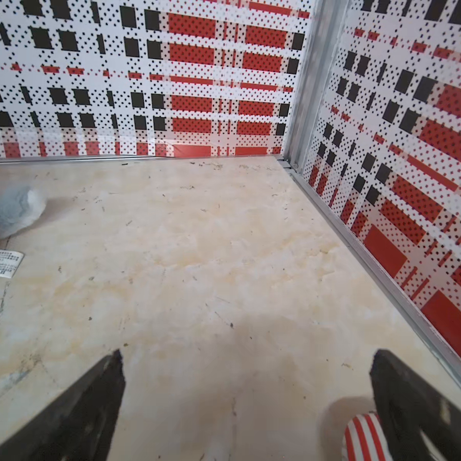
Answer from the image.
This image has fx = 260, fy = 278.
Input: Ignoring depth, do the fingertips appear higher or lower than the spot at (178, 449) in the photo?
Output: Higher.
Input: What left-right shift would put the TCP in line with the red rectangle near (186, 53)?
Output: Left: 9.0cm.
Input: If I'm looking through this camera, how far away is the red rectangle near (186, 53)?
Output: 39.9cm.
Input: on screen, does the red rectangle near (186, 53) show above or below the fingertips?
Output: Above.
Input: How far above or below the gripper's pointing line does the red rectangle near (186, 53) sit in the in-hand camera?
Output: Up: 13.5cm.
